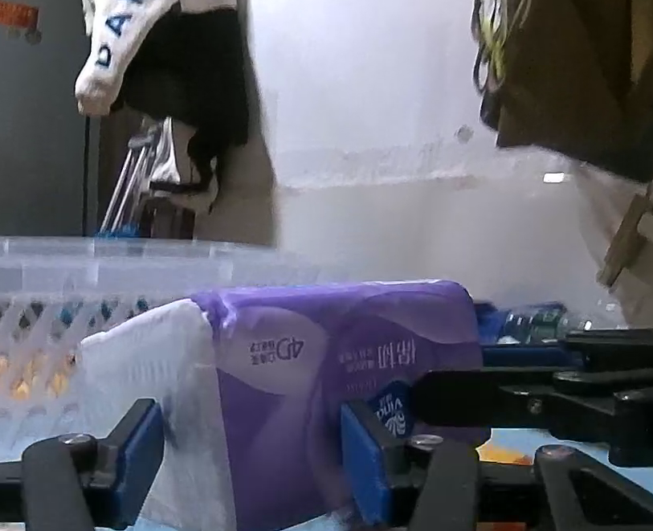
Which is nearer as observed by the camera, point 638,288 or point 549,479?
point 549,479

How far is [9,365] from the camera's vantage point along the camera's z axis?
21.9 cm

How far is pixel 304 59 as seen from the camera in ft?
4.478

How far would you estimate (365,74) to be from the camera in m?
1.215

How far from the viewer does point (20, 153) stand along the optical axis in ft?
8.008

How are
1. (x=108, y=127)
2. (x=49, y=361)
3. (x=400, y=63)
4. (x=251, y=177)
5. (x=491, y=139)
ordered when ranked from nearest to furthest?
(x=49, y=361) < (x=491, y=139) < (x=400, y=63) < (x=251, y=177) < (x=108, y=127)

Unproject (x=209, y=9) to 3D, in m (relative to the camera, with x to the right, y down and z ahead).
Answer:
(-0.301, -0.693, 1.490)

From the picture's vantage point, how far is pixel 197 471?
14.7cm

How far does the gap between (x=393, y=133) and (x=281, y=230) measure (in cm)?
41.5

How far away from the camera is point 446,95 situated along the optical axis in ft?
3.465

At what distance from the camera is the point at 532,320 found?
85.1 cm

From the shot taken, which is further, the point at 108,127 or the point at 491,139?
the point at 108,127

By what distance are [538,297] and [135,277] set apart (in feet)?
2.617

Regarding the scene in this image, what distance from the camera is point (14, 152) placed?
2.425m

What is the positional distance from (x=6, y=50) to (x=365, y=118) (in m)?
2.003

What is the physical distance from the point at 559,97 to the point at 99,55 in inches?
40.53

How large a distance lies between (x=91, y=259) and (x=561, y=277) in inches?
31.53

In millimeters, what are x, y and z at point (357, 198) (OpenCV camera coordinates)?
(66, -140, 1245)

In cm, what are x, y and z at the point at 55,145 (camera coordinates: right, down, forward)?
(-125.1, -56.9, 255.8)

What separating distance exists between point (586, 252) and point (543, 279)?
8.9 centimetres

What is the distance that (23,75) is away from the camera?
7.882ft

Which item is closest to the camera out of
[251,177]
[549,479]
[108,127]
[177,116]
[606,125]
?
[549,479]

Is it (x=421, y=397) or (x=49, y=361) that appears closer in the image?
(x=421, y=397)
